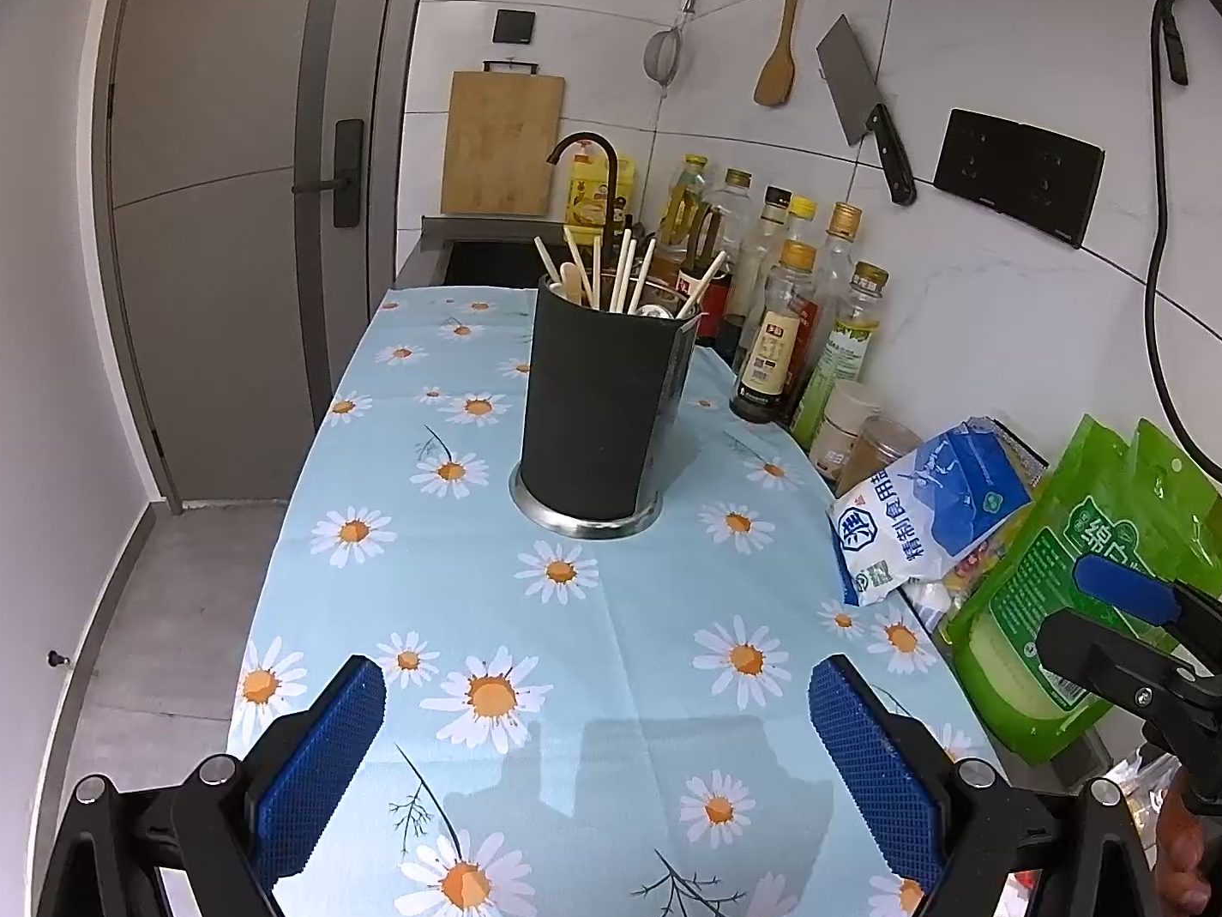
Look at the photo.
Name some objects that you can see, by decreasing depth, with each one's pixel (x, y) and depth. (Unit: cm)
yellow package: [586, 205]; 107.7 cm
wooden cutting board: [502, 128]; 95.3 cm
glass bottle: [687, 192]; 68.1 cm
glass bottle: [720, 224]; 62.4 cm
glass bottle: [764, 241]; 56.9 cm
glass bottle: [758, 395]; 53.5 cm
glass bottle: [799, 228]; 51.1 cm
glass bottle: [835, 267]; 45.9 cm
glass bottle: [858, 315]; 44.0 cm
blue white salt bag: [918, 516]; 36.3 cm
wooden spatula: [571, 274]; 33.6 cm
black utensil holder: [605, 389]; 31.1 cm

